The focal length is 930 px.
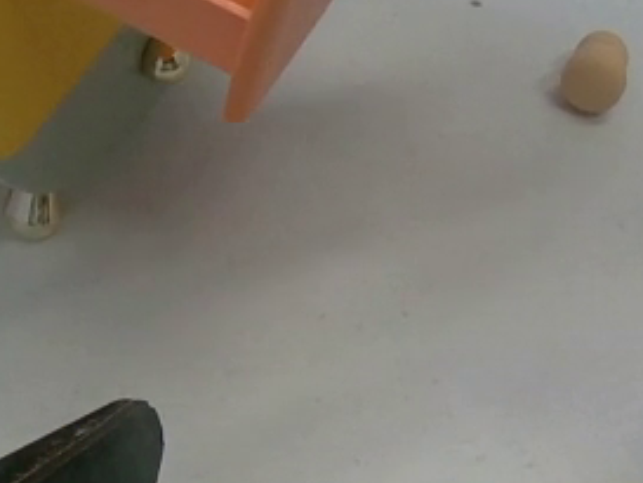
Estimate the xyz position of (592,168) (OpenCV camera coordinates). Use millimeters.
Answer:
(157, -42, 527)

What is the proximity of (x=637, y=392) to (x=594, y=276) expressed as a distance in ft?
0.226

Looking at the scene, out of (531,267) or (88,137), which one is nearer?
(88,137)

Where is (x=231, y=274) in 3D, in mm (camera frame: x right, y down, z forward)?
(-42, 17, 459)

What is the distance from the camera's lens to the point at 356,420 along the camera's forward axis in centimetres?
42.2

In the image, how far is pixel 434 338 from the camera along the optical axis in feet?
1.479

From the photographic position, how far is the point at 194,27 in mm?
288

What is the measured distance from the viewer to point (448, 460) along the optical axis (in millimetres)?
414

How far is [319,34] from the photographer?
0.560 metres

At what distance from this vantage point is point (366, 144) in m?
0.516

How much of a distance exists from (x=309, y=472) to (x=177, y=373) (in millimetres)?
75

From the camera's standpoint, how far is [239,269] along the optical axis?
1.513 feet

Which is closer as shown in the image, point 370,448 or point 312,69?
point 370,448

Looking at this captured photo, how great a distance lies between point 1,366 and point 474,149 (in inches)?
10.67

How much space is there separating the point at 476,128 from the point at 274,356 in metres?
0.190

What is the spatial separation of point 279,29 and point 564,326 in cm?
25.1

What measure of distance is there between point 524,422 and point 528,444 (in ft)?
0.036

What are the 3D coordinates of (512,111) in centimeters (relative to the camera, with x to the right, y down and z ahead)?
(11.3, -7.6, 54.4)

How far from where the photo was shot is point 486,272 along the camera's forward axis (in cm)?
47.7

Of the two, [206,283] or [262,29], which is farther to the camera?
[206,283]

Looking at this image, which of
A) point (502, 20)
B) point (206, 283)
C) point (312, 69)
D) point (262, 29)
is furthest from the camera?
point (502, 20)

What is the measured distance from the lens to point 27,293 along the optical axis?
441 millimetres

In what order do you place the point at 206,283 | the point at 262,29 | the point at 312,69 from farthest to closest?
the point at 312,69, the point at 206,283, the point at 262,29
